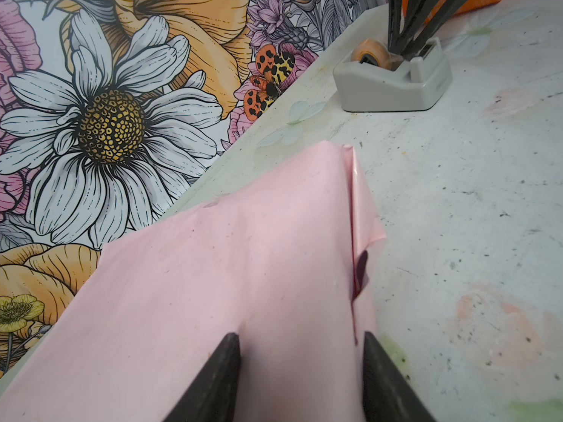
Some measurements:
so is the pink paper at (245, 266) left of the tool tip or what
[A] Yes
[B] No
A
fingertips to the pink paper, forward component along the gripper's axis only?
2.9 centimeters
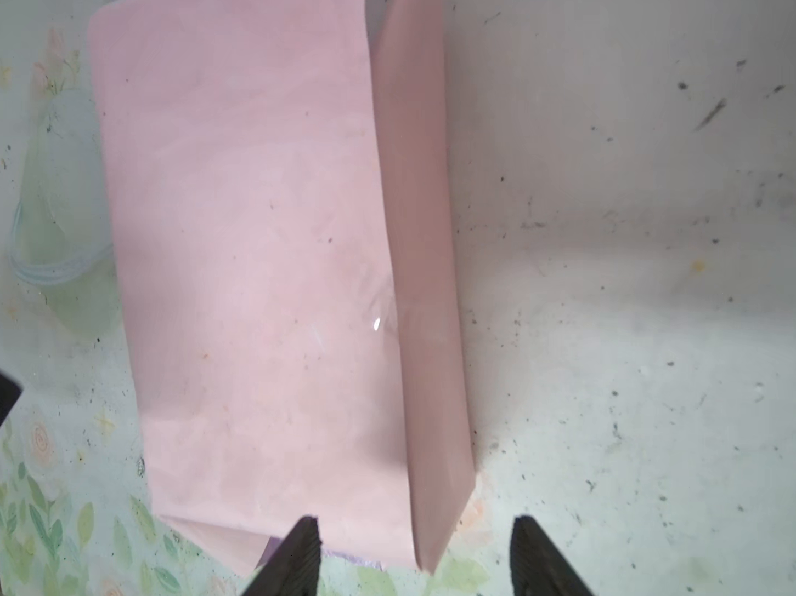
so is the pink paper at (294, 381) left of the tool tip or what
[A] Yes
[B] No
A
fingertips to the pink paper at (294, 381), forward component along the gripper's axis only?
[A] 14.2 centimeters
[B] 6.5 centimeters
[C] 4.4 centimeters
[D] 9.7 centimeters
C
